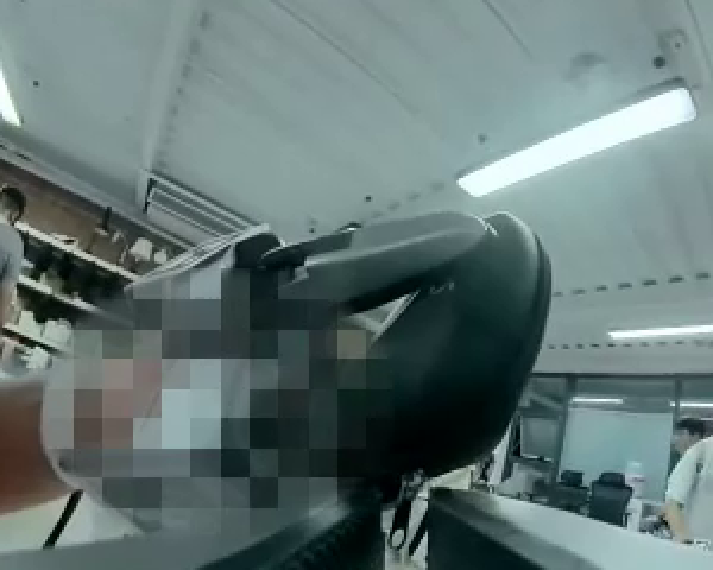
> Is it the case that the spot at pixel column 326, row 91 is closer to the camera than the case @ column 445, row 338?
Nope
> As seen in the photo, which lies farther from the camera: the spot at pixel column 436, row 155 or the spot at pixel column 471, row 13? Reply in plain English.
That would be the spot at pixel column 436, row 155.
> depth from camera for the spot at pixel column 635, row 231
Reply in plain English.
Roughly 7.1 feet.
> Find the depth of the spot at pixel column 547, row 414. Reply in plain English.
14.1 feet, roughly.
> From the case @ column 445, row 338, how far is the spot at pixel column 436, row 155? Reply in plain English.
I get 7.8 feet.
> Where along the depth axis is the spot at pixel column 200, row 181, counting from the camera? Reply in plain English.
Its depth is about 11.3 feet.
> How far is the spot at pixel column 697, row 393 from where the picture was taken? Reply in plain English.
I'd say 10.1 feet.
